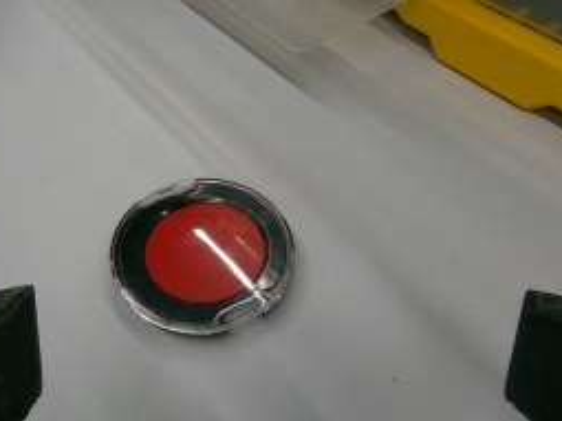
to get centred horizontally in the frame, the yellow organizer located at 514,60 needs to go left.
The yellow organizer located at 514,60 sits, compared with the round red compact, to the right in the photo.
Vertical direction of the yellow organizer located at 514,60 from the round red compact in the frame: up
